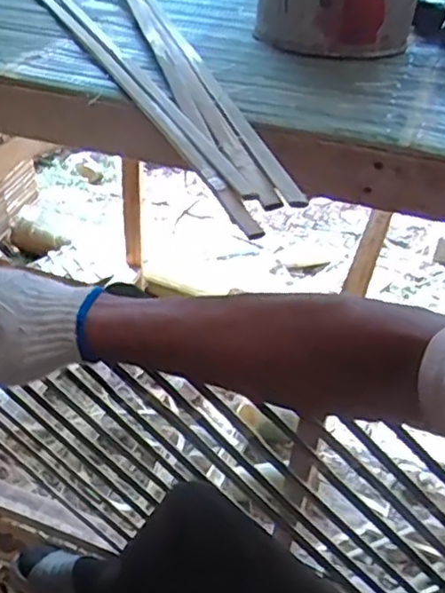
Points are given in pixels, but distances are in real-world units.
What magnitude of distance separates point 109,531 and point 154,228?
1.19 metres

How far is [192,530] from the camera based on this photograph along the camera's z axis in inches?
24.79

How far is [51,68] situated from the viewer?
2.117ft

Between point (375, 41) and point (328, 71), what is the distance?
0.09m

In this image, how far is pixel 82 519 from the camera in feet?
3.23

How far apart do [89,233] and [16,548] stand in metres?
0.92

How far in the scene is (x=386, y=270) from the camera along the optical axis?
5.972 feet

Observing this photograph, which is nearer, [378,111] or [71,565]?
[378,111]

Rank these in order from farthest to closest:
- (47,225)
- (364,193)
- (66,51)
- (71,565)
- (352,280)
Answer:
(47,225) → (71,565) → (352,280) → (66,51) → (364,193)

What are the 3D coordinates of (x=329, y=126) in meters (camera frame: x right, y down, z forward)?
(0.085, -0.137, 0.546)

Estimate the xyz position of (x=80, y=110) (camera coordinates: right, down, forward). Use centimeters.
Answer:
(-13.2, -17.2, 60.2)

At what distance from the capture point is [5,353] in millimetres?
442

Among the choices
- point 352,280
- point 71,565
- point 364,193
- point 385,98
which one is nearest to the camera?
point 364,193

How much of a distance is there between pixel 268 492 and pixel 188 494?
0.18 metres

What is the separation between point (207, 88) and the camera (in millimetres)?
600

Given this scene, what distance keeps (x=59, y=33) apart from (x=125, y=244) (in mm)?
882

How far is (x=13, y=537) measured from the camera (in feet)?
3.44

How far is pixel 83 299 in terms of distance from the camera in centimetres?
45.4

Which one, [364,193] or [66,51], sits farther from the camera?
[66,51]

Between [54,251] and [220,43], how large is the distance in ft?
3.57

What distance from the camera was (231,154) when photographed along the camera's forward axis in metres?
0.50

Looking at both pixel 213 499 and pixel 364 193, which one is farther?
pixel 213 499

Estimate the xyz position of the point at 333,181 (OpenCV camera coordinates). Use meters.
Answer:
(0.092, -0.096, 0.562)
